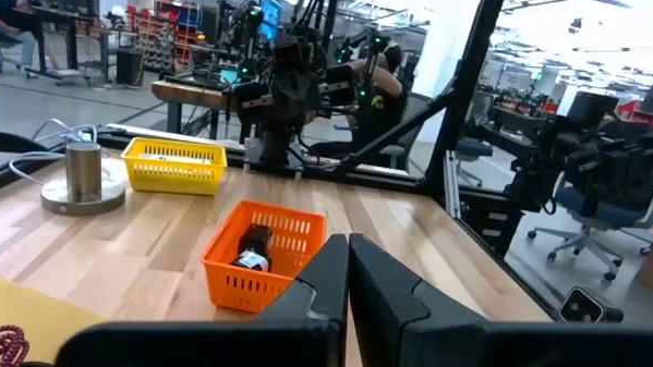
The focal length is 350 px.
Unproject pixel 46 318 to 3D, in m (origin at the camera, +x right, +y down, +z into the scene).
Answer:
(-0.184, 0.089, 0.225)

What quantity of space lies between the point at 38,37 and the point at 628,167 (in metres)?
5.920

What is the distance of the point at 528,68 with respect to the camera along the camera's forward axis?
3712 mm

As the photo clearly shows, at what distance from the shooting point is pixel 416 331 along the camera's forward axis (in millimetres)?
54

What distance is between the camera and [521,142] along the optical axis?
33.33 inches

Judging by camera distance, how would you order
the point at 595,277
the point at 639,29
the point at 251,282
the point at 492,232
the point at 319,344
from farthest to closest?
the point at 639,29 > the point at 595,277 > the point at 492,232 > the point at 251,282 > the point at 319,344

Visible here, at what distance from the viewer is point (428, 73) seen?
14.108 feet

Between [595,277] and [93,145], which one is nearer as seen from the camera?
[93,145]

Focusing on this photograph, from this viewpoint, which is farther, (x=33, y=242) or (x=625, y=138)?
(x=625, y=138)

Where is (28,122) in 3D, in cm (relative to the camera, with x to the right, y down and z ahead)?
(-270.2, -55.4, 314.1)

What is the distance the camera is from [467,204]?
840 millimetres

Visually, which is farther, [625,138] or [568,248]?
[568,248]

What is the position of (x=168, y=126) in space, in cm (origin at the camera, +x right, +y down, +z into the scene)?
(-83.2, -29.8, 184.5)

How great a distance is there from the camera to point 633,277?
2.553m

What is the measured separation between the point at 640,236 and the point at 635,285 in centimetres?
101.0

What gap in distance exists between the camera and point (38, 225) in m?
0.413

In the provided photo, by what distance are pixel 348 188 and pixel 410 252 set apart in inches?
9.97

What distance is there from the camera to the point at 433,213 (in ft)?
2.376

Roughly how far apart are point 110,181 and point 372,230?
1.366 ft

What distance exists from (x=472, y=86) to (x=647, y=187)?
1.268 ft

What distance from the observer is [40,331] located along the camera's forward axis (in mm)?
225

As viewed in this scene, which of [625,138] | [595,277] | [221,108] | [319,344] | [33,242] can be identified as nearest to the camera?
[319,344]
